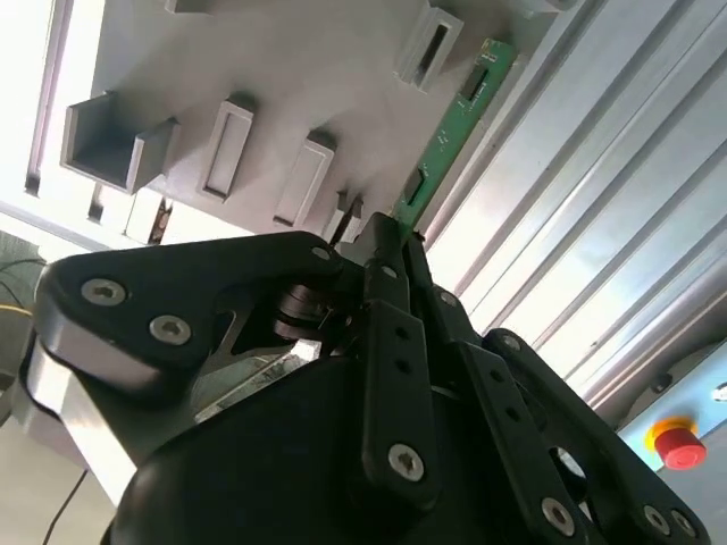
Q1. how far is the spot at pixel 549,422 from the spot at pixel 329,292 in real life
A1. About 62 millimeters apart.

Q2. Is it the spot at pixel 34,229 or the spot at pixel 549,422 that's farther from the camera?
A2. It would be the spot at pixel 34,229.

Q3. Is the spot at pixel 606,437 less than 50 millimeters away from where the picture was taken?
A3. no

